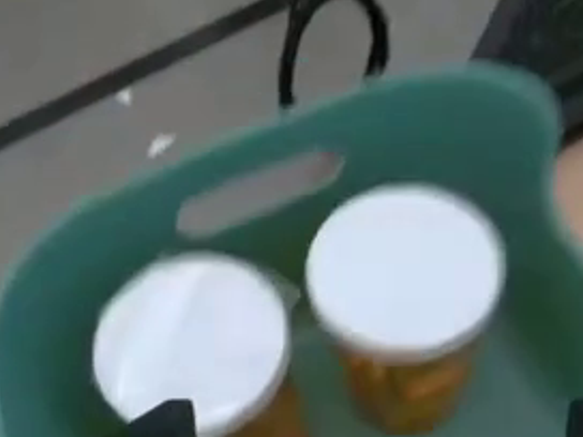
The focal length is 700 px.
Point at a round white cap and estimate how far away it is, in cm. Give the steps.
Location: (191, 339)
Opposite edges: (122, 418), (263, 277)
Span in the image = √((263 - 122)² + (418 - 277)²) = 199 px
Physical span ≈ 4.4 cm
Distance from the camera = focal length × physical span / span in the image = 700 × 4.4 / 199 = 15.5 cm
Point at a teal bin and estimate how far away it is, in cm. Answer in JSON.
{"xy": [453, 127], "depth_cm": 18.0}
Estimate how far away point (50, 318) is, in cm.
16.2
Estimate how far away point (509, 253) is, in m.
0.204
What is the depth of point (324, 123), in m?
0.173
